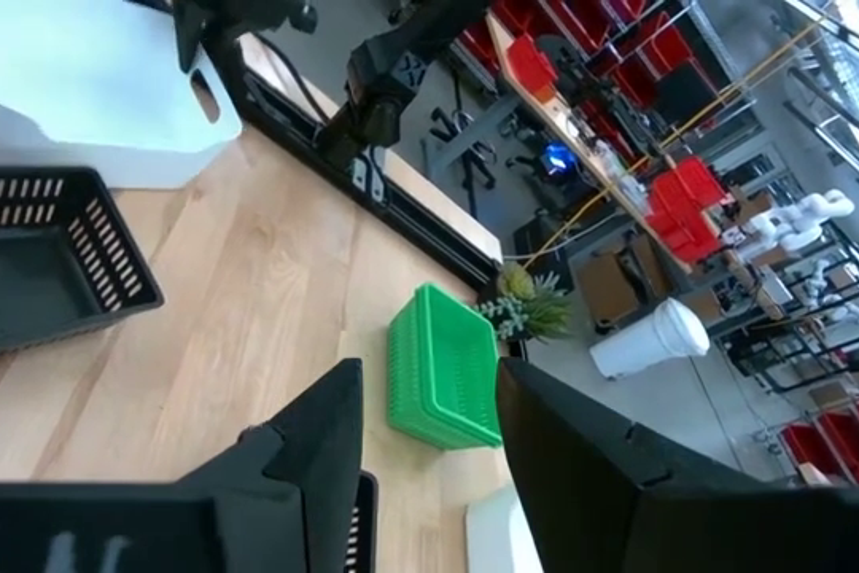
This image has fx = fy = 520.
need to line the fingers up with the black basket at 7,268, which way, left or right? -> left
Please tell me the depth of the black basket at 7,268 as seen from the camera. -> 32.2 centimeters
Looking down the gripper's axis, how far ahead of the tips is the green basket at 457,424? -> 29.9 centimeters
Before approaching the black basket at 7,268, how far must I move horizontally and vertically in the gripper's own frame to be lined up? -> 24.6 centimeters to the left, 4.5 centimeters down
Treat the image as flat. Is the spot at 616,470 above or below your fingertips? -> below
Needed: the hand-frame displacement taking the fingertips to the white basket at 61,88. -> 26.3 centimeters to the left, 6.3 centimeters up, 33.7 centimeters forward
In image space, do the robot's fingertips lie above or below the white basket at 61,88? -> below
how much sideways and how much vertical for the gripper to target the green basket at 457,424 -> 5.9 centimeters to the right, 22.3 centimeters down
